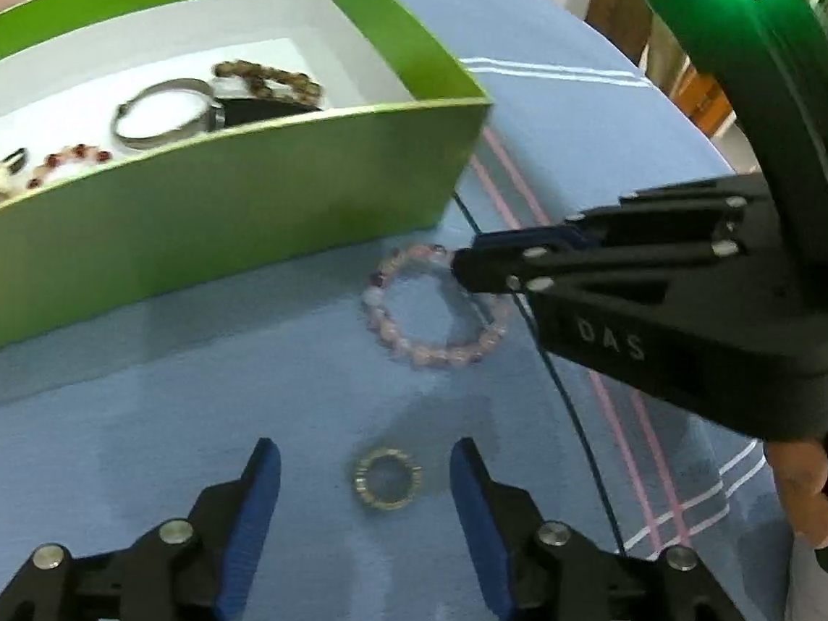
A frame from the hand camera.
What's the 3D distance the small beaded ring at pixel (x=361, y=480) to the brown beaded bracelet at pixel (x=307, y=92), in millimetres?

199

